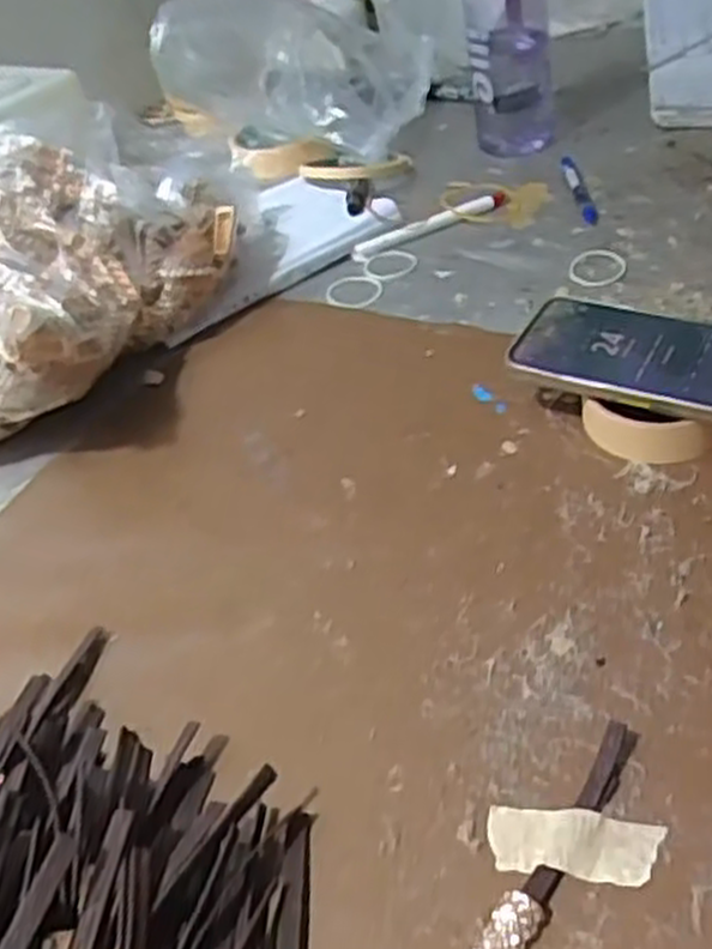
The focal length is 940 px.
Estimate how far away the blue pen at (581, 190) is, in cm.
74.5
